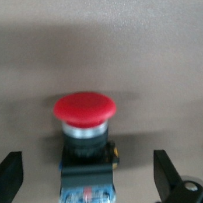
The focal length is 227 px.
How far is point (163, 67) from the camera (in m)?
0.159
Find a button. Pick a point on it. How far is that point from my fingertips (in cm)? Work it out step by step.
Where the fingertips would meet: at (88, 154), depth ≈ 16.4 cm
Button: at (85, 110), depth ≈ 13.3 cm
Forward = object depth - fingertip depth = 13.3 - 16.4 = -3.1 cm
Right of the fingertips ≈ 0.0 cm
Down from the fingertips ≈ -3.8 cm
Distance = √(forward² + right² + down²) = √((-3.1)² + 0.0² + (-3.8)²) = 4.9 cm
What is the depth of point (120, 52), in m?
0.153
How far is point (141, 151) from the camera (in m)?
0.170
